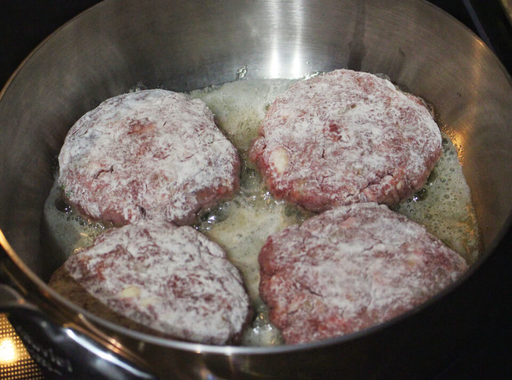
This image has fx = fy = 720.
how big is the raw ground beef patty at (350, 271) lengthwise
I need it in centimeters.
10.0 centimeters or so.
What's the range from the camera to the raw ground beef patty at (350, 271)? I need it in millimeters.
Estimated at 361 millimeters.
